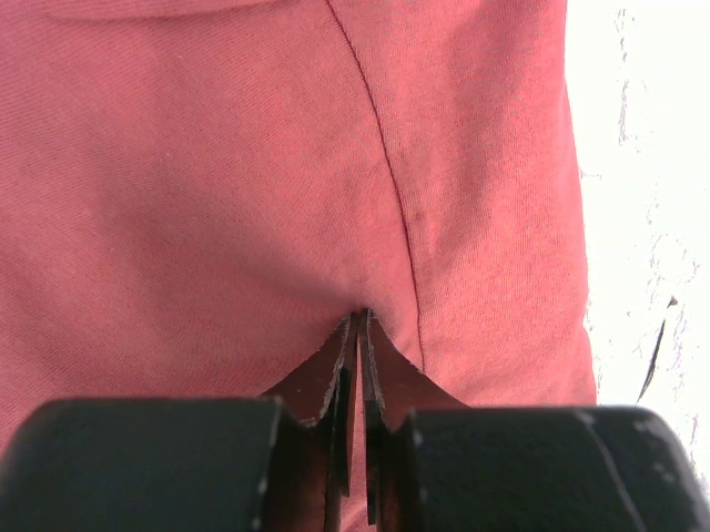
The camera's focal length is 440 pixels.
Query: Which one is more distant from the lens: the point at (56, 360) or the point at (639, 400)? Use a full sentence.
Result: From the camera's viewpoint, the farther of the point at (56, 360) and the point at (639, 400) is the point at (639, 400).
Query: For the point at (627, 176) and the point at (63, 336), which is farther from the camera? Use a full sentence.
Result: When the point at (627, 176) and the point at (63, 336) are compared by camera distance, the farther is the point at (627, 176).
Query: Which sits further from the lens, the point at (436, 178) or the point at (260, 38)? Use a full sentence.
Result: Of the point at (260, 38) and the point at (436, 178), the one farther from the camera is the point at (436, 178).
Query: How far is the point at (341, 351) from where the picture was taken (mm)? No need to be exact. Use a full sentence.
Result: The point at (341, 351) sits 107 millimeters from the camera.
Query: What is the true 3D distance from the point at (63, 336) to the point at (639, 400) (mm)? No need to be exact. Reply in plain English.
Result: Straight-line distance, the point at (63, 336) to the point at (639, 400): 285 millimeters.
